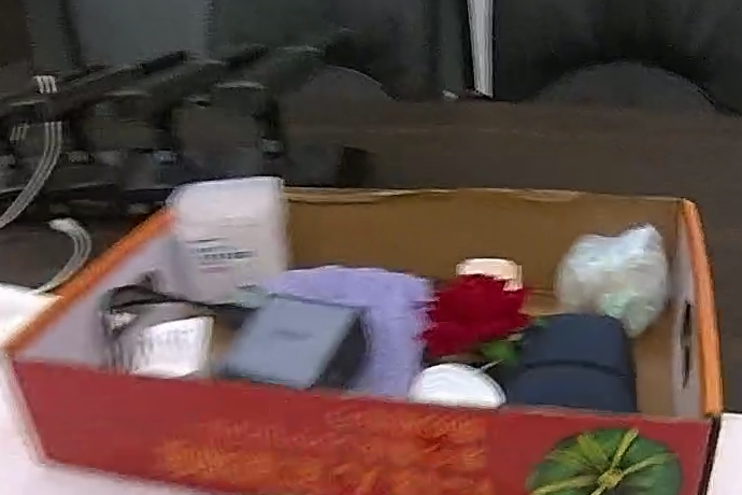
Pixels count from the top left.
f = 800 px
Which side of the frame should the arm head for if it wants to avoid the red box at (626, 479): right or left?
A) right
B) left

B

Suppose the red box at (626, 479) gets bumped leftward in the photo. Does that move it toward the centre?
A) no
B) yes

B

